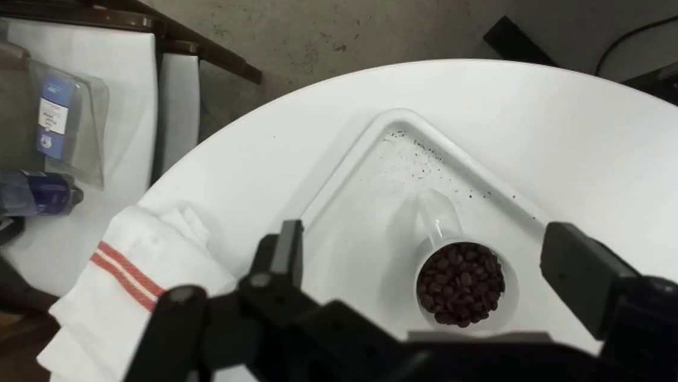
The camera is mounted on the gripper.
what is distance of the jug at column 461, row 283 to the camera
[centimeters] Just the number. 37.0
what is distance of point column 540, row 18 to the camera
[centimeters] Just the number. 117.5
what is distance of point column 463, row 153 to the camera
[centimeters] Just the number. 41.4
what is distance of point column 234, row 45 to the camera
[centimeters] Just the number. 127.4
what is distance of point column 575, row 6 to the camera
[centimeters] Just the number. 116.3
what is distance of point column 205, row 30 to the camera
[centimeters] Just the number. 128.6
